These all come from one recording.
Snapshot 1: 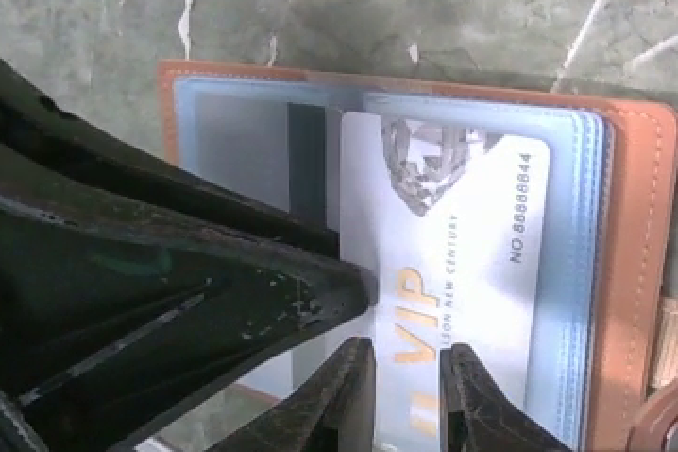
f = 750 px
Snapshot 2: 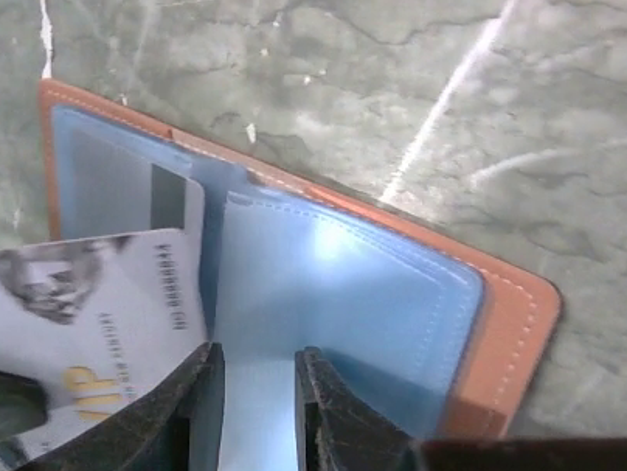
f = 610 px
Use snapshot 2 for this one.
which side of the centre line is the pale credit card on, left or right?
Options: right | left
left
